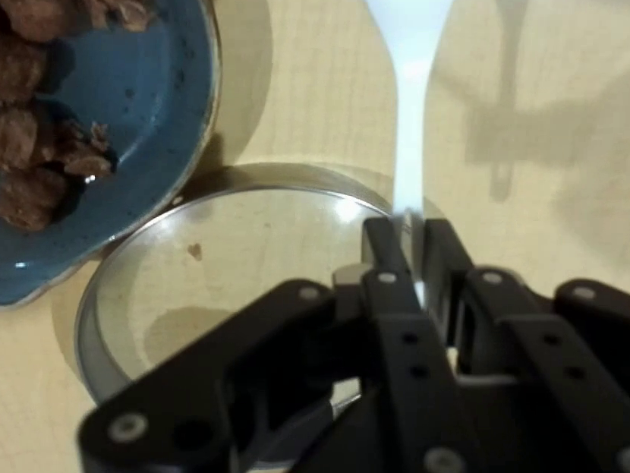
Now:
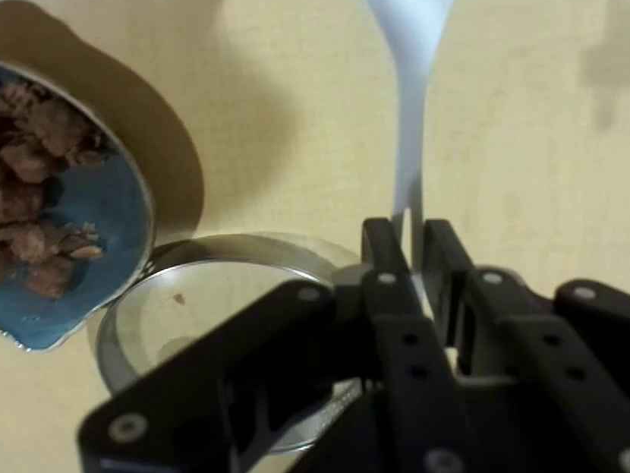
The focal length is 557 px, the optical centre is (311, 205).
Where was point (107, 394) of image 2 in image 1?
[61, 388]
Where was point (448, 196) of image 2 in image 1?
[557, 134]
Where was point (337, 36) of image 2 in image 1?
out of view
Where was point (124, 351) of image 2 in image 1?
[99, 326]
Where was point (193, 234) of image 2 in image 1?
[238, 159]
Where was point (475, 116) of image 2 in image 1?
[615, 32]
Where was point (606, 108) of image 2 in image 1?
out of view
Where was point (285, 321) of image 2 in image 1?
on the gripper
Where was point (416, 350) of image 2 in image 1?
on the gripper
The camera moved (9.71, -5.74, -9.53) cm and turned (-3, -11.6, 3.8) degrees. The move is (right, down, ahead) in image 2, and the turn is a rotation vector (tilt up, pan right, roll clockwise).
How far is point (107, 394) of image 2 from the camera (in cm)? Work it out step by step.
Same point in image 1: (61, 388)
Lens distortion: small
With the camera's turn undone = (61, 388) rotated by (3, 11.6, -3.8) degrees = (200, 357)
Disparity in x = 200 - 107 = 93 px
Pixels from centre = 200 - 311 = -111 px
Depth = (focal length × move right - pixels from centre × move ahead) / disparity = (557 × 9.71 - (-111) × (-9.53)) / 93 = (5408.47 - 1057.83) / 93 = 4350.64 / 93 = 46.8 cm
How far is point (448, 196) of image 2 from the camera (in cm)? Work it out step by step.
Same point in image 1: (557, 134)
Lens distortion: small
With the camera's turn undone = (557, 134) rotated by (3, 11.6, -3.8) degrees = (703, 71)
Disparity in x = 703 - 448 = 255 px
Pixels from centre = 703 - 311 = 392 px
Depth = (focal length × move right - pixels from centre × move ahead) / disparity = (557 × 9.71 - 392 × (-9.53)) / 255 = (5408.47 - (-3735.76)) / 255 = 9144.23 / 255 = 35.9 cm
